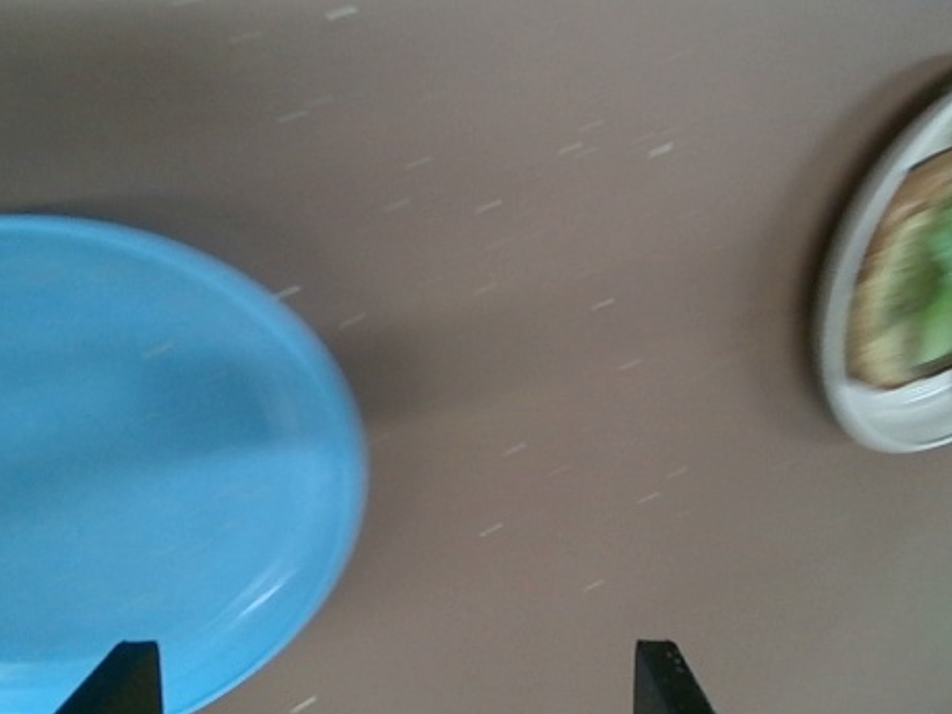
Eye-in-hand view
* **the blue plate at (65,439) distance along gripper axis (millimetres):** 94
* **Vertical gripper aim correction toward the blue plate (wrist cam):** up
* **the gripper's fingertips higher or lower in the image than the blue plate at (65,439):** lower
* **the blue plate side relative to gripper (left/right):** left
